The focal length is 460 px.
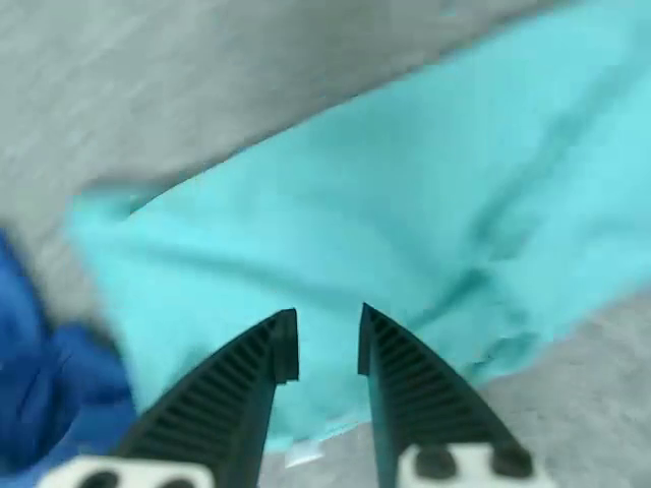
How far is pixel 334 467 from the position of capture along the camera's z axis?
23.5cm

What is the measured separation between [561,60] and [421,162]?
0.234 ft

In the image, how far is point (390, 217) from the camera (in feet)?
0.693

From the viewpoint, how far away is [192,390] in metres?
0.096

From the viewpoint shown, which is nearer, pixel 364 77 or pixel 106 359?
pixel 364 77

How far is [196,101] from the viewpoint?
0.208 metres

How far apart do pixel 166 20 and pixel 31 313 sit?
15.2 cm

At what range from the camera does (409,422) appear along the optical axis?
0.287 feet

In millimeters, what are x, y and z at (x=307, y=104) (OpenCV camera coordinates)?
(-7, -63, 205)

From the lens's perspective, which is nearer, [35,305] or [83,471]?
[83,471]

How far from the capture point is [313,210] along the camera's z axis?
0.213 m

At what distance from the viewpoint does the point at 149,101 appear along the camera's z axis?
21.0 centimetres

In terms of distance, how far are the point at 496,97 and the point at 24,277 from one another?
237 mm

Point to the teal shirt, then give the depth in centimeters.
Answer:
[356, 203], 21.1 centimeters

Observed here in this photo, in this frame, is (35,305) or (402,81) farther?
(35,305)

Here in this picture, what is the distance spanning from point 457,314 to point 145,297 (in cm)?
15.0

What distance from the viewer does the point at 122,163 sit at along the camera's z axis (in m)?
0.215

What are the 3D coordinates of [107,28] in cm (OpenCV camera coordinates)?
(-9.6, -9.6, 20.5)
